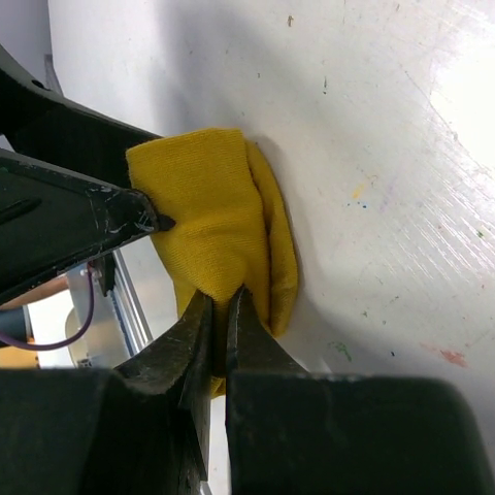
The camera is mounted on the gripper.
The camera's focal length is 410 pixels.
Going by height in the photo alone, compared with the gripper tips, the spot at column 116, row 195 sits higher.
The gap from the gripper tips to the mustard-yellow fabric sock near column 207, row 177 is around 4.4 cm.
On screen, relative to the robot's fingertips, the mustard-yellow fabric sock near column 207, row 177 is higher.
